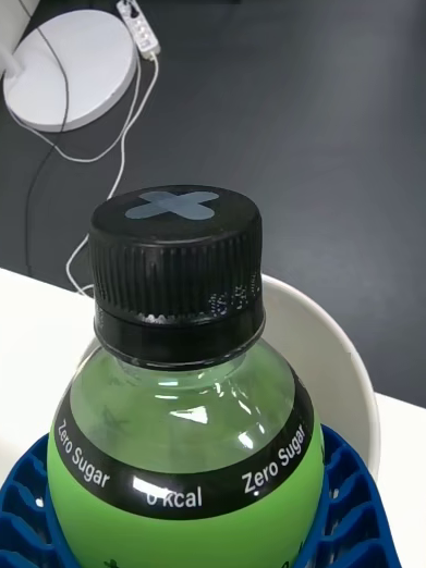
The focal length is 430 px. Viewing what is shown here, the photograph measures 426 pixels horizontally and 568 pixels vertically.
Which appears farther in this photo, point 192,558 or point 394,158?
point 394,158

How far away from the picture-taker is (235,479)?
88mm

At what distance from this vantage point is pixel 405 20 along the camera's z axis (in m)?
1.48

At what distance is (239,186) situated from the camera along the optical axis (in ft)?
4.53

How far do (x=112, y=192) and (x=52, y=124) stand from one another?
1.287 feet

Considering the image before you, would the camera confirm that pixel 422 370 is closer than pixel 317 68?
Yes

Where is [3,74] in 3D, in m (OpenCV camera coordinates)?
(-0.869, -0.874, 1.723)

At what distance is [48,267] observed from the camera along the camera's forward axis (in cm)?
140.4

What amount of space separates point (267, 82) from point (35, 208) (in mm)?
929

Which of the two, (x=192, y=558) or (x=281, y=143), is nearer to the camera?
(x=192, y=558)

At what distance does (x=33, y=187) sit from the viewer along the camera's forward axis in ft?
5.01

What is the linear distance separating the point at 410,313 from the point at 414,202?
33.5cm

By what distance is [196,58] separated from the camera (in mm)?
1587

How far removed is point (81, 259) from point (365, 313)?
889 millimetres

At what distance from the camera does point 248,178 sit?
138.3cm

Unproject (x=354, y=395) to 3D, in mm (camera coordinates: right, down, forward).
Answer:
(89, 71, 274)

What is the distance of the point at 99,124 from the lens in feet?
5.14

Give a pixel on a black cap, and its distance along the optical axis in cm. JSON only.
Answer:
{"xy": [174, 249], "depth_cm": 7.8}
